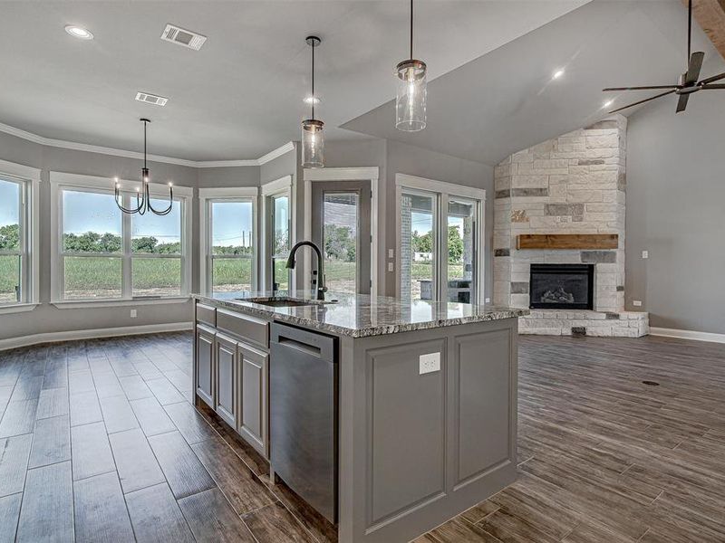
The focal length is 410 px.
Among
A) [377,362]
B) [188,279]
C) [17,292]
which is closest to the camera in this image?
[377,362]

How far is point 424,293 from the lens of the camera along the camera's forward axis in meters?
6.22

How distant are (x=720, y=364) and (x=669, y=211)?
9.01ft

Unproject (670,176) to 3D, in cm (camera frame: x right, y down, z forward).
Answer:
(486, -151, 630)

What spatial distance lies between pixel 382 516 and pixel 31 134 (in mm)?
6492

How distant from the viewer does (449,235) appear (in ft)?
21.2

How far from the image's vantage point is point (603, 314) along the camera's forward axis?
252 inches

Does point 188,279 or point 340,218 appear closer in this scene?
point 340,218

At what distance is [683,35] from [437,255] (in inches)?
155

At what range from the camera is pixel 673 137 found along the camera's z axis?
6227mm

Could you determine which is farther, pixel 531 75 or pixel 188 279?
pixel 188 279

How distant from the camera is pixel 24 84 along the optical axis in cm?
400

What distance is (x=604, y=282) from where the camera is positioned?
21.3 ft

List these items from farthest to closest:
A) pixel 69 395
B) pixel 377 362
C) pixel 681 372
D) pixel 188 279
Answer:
pixel 188 279 → pixel 681 372 → pixel 69 395 → pixel 377 362

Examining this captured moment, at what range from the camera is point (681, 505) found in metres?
1.92

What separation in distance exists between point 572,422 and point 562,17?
3.76 meters

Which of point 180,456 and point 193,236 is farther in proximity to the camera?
point 193,236

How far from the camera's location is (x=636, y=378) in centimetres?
403

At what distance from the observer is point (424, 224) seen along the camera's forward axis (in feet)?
20.0

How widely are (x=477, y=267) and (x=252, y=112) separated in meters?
4.27

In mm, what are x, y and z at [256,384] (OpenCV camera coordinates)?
(-581, 623, 2261)

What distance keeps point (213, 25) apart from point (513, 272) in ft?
18.3

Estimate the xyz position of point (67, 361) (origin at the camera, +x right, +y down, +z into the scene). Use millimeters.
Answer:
(-3347, 1024, 4704)
